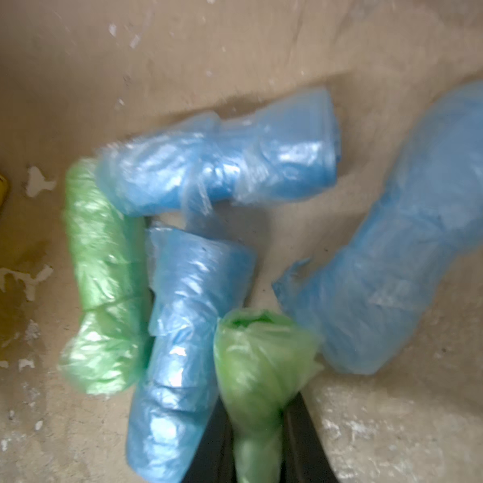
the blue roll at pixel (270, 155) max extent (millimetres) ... 104
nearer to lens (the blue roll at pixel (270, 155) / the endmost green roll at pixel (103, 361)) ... blue roll
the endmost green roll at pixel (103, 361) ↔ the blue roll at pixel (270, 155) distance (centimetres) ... 11
